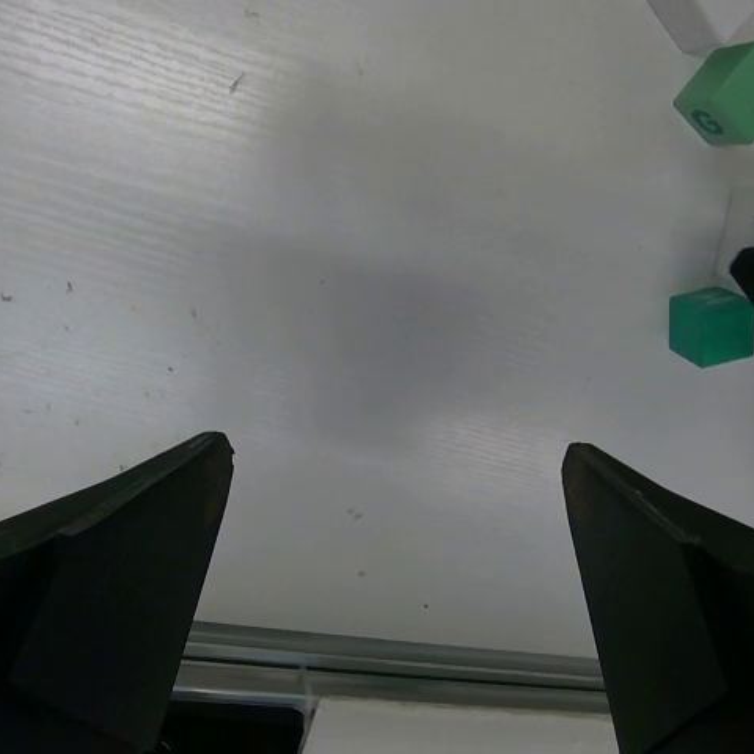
If the white notched block at x=698, y=24 were reflected across the gripper in the camera view, which side of the gripper would it end up on, left or right?
Left
If the photo were flipped vertically, which side would the white notched block at x=698, y=24 be on, left or right?
Right
If the green cube at x=734, y=98 were pushed sideways toward the image's nearest edge, would it go left or right?
Right
